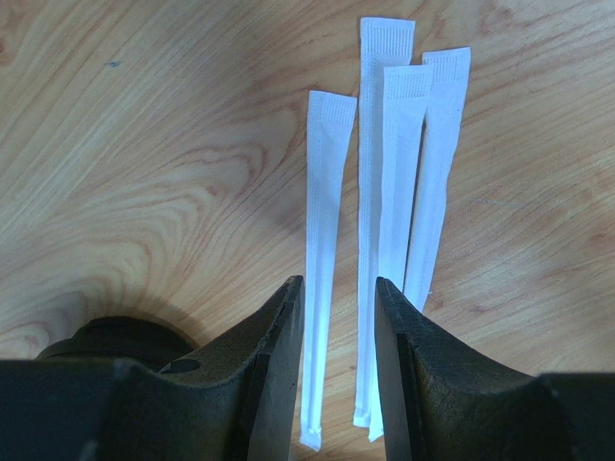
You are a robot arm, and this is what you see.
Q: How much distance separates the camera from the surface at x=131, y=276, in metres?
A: About 0.193 metres from the camera.
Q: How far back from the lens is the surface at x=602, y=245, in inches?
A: 6.3 inches, roughly.
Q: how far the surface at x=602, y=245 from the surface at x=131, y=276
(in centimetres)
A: I get 20.3 centimetres.
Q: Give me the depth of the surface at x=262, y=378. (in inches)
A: It's roughly 2.7 inches from the lens.
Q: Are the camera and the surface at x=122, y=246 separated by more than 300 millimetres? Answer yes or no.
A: no
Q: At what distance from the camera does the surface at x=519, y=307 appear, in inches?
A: I'd estimate 7.4 inches.
